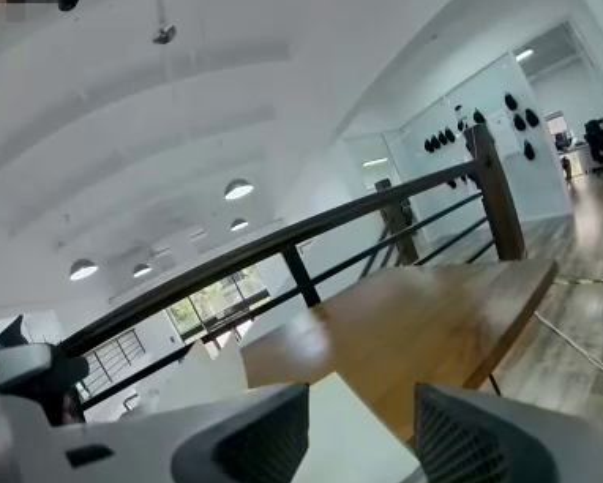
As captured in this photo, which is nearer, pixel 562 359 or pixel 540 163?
pixel 562 359

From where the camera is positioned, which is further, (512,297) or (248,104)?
(248,104)

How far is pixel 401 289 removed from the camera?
1.743 feet

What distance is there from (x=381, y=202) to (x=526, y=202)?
315.2cm

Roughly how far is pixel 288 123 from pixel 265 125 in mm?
672

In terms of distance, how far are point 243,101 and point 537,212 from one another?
188.74 inches

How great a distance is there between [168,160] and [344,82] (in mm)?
3402

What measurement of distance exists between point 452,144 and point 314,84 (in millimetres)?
2325

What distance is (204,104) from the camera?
11.372ft

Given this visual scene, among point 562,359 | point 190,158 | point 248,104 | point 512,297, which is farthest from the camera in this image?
point 190,158

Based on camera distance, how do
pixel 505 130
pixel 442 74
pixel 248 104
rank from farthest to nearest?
pixel 248 104 > pixel 442 74 > pixel 505 130

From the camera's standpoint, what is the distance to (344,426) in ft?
0.653

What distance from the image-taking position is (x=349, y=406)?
0.228m

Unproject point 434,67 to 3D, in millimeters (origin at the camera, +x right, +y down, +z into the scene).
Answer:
(1880, -2798, 2915)

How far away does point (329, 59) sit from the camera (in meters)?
2.466

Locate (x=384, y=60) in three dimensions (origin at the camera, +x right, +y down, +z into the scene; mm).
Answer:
(646, -1646, 1803)

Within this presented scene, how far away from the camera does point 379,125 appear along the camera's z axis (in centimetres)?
407.5

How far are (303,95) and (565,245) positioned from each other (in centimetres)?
374.3

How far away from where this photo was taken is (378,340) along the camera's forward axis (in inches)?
14.17

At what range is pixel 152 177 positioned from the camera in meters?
4.412

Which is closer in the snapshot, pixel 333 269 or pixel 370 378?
pixel 370 378

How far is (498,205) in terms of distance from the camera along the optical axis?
1323mm

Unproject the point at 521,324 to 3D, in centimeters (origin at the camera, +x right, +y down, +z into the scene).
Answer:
(27.7, 10.3, 20.9)
